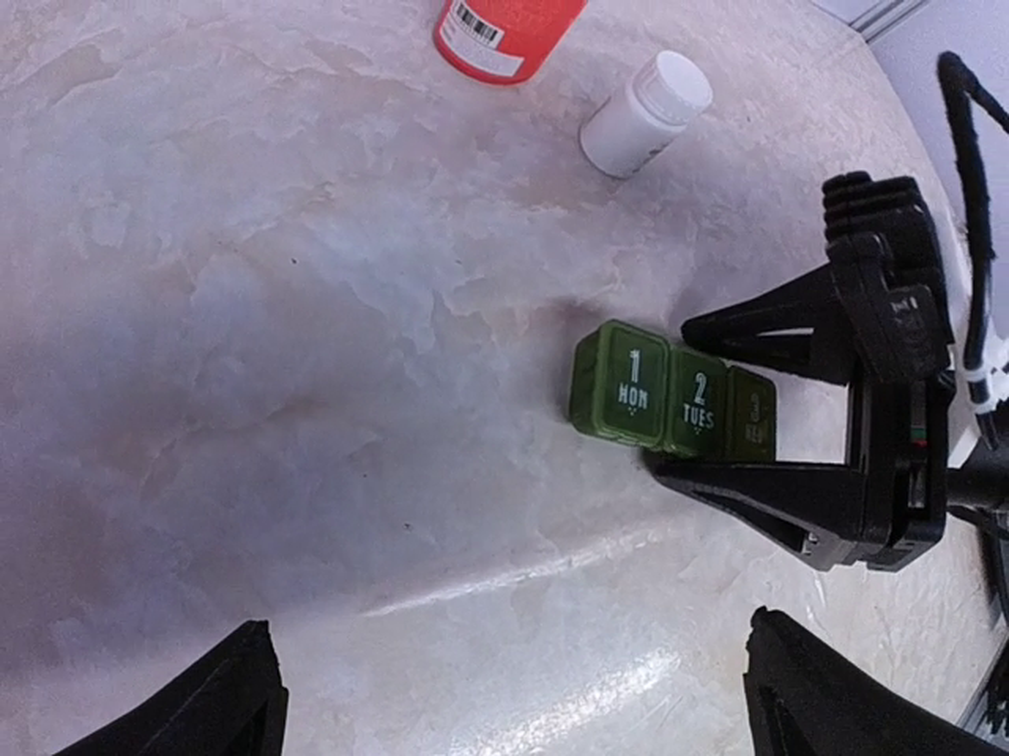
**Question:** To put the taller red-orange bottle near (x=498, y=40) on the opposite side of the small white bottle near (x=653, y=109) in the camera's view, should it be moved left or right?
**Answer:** right

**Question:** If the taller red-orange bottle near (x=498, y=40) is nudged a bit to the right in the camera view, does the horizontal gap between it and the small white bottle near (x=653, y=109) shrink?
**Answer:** yes

